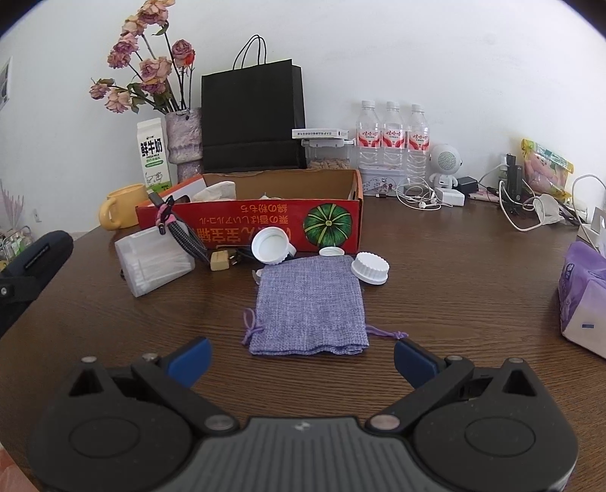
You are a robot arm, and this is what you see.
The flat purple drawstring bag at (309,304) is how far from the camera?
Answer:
approx. 25.6 cm
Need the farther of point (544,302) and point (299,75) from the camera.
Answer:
point (299,75)
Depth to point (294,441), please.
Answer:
approx. 5.0 cm
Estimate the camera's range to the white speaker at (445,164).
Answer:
approx. 59.7 cm
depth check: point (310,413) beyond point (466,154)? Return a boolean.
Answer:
false
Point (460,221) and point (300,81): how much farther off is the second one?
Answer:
approx. 12.0 cm
